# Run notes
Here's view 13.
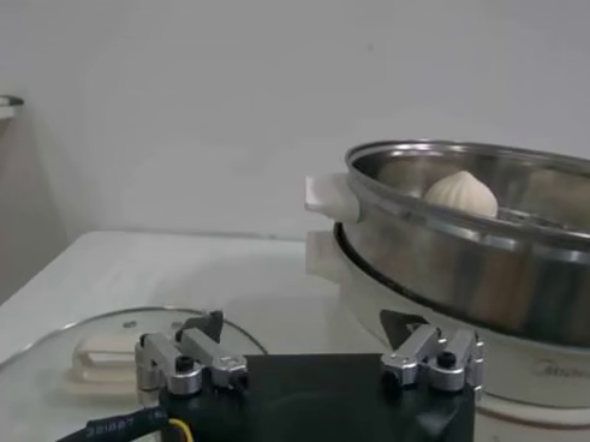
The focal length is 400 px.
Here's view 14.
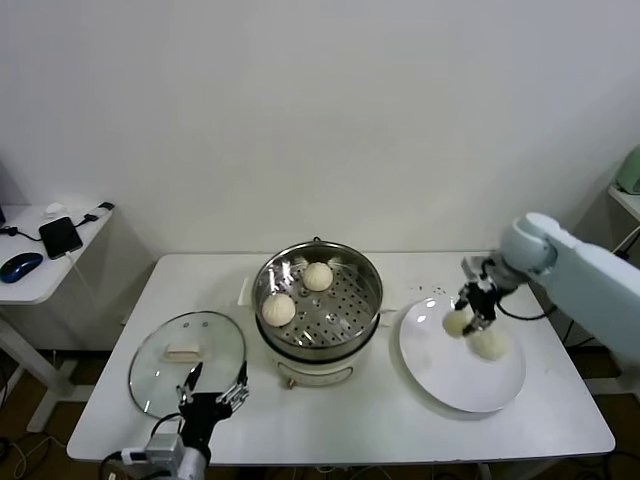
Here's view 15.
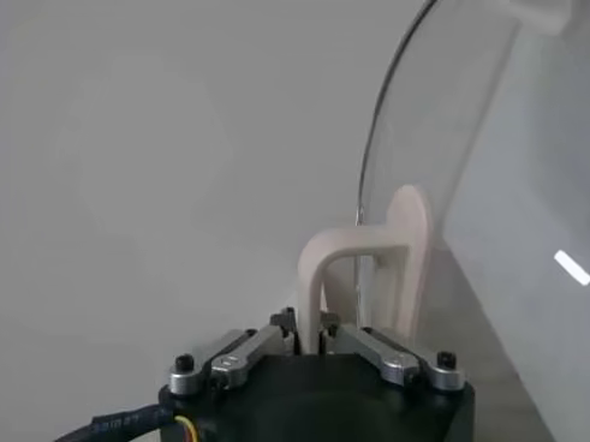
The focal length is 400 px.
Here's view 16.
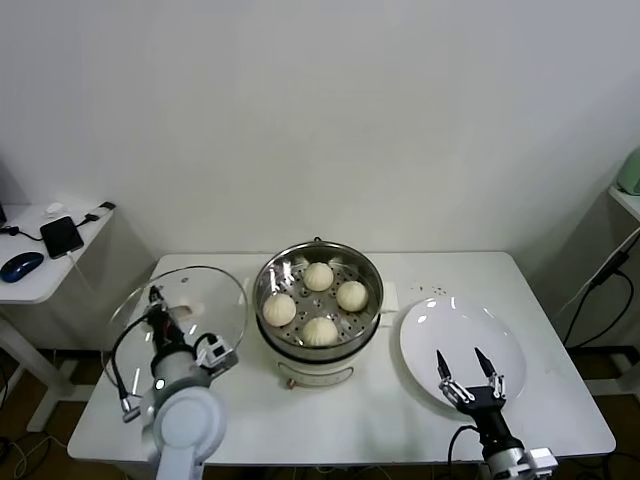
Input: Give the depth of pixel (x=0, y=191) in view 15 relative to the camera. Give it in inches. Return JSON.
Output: {"value_in": 22.7}
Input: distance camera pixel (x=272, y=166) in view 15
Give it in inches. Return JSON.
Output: {"value_in": 23.6}
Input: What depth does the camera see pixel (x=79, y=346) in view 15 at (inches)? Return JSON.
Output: {"value_in": 29.6}
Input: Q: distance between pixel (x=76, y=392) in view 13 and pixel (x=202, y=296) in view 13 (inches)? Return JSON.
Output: {"value_in": 8.2}
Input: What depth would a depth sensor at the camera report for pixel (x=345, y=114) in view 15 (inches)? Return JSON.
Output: {"value_in": 21.9}
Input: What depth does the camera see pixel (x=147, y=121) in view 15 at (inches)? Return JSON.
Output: {"value_in": 21.3}
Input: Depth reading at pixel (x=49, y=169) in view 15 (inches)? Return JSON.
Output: {"value_in": 22.3}
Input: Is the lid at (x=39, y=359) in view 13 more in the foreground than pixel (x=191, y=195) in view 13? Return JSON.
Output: {"value": true}
